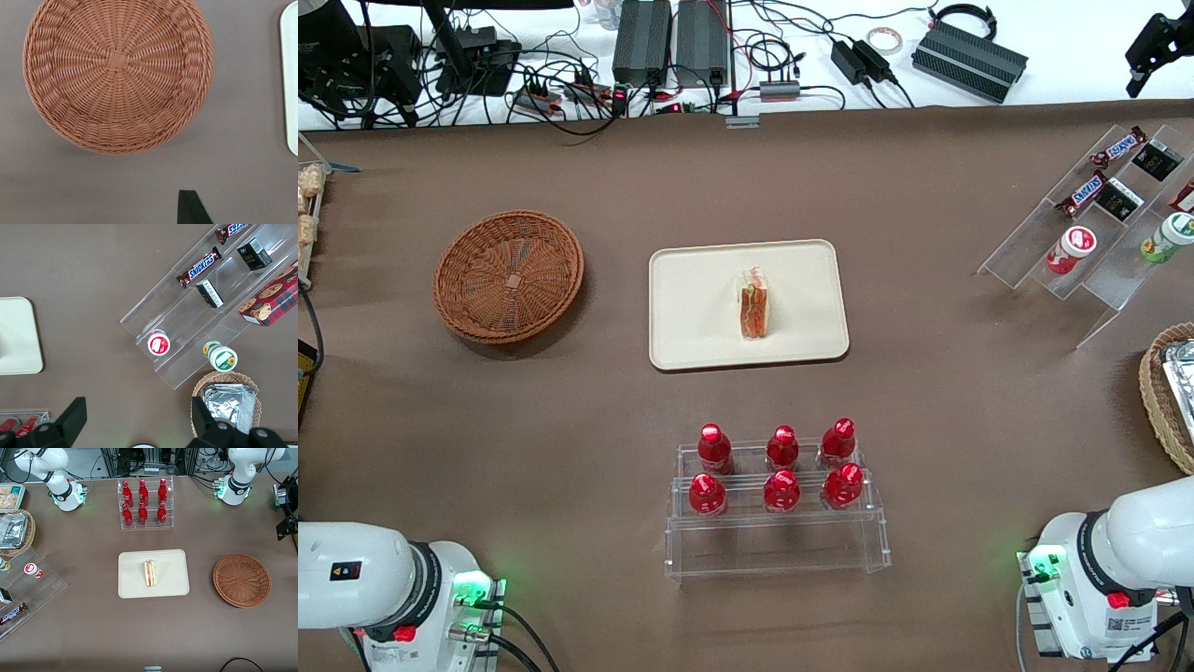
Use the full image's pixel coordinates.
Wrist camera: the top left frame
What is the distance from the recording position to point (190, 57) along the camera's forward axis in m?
0.573

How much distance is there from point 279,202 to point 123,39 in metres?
0.400

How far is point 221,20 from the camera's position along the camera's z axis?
58.9 centimetres

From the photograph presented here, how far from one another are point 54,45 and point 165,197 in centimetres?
33.3

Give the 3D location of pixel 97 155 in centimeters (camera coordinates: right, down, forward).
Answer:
(-9.3, 7.7, 63.4)

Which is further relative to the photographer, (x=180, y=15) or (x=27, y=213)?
(x=27, y=213)

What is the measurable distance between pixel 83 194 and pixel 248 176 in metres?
0.296

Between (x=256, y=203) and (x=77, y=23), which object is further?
(x=256, y=203)

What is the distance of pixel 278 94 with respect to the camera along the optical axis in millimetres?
627

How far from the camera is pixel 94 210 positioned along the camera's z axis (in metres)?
0.660

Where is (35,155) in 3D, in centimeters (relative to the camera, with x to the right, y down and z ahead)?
(-20.5, 7.9, 62.6)

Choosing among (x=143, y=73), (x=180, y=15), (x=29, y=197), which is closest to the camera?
(x=180, y=15)

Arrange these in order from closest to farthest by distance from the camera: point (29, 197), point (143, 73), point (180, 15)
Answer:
point (180, 15) < point (143, 73) < point (29, 197)

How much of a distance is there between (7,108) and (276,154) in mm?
476

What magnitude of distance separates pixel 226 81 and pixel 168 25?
0.453ft

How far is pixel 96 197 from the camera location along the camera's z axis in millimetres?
653

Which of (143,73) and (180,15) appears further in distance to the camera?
(143,73)

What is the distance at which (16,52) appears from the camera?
57.8cm

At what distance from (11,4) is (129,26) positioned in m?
0.202

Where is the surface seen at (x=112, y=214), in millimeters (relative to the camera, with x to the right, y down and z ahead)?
(-70, 186, 663)

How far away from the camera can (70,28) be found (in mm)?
564

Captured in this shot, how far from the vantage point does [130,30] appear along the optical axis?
569 millimetres

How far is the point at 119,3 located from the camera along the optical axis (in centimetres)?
55.6
